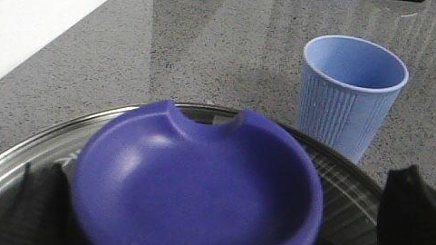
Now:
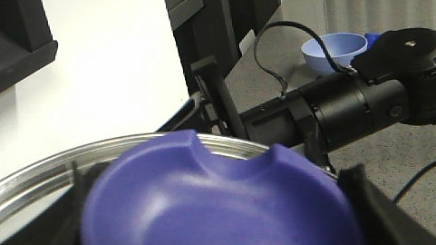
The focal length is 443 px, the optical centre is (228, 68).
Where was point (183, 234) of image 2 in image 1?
moved
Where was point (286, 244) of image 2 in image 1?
moved
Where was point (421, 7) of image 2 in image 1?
out of view
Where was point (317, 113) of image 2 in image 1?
out of view
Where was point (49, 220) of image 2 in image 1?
on the gripper
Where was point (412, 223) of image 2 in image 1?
on the gripper
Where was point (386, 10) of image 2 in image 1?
out of view
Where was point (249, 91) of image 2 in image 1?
out of view
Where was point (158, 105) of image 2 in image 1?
out of view
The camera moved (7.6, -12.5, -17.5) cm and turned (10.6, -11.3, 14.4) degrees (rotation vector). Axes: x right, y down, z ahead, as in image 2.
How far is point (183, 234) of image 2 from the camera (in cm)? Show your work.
Match in image 1: it moved, so can't triangulate
Depth by eye ~ 8.7 cm
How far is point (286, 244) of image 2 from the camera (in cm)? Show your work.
Match in image 1: it moved, so can't triangulate
Depth by eye ~ 8.7 cm
